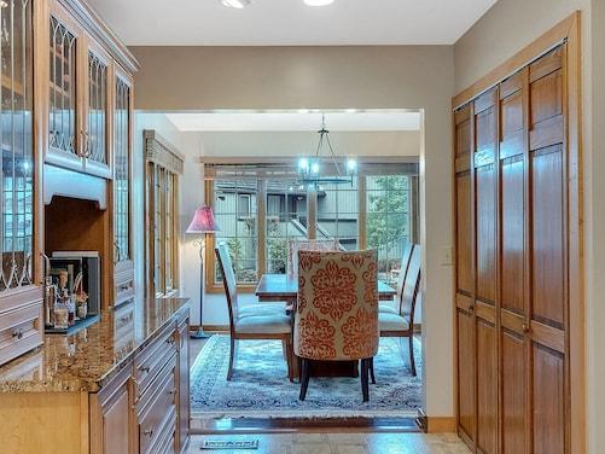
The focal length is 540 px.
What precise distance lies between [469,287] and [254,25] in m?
1.92

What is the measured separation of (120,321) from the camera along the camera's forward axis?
2343 millimetres

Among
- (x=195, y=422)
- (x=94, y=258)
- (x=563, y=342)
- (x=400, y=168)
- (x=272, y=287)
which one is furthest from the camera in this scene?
(x=400, y=168)

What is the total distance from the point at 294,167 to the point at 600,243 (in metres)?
4.82

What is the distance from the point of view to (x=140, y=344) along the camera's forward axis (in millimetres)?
1923

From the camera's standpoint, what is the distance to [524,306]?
2.41 m

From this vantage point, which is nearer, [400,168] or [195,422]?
[195,422]

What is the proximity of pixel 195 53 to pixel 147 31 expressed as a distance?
350 mm

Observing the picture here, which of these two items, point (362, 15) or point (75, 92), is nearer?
point (75, 92)

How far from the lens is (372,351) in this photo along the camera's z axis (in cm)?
391

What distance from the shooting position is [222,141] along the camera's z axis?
6.56m

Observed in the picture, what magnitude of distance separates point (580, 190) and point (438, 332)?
1.65 m

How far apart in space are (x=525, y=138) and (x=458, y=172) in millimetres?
934

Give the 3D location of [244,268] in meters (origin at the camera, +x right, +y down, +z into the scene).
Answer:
(-0.72, 0.52, 6.70)

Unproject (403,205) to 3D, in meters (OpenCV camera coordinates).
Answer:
(1.24, -0.26, 6.71)

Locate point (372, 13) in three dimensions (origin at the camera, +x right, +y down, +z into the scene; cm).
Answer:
(37, -112, 283)

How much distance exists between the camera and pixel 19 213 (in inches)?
66.5

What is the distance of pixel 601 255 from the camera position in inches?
75.8

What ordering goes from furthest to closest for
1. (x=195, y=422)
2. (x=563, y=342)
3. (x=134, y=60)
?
(x=195, y=422) → (x=134, y=60) → (x=563, y=342)

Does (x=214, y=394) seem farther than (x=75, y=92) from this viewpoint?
Yes

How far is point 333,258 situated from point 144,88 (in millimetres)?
1666

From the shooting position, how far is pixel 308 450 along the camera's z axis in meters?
3.16

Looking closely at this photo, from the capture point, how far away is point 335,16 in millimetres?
2860
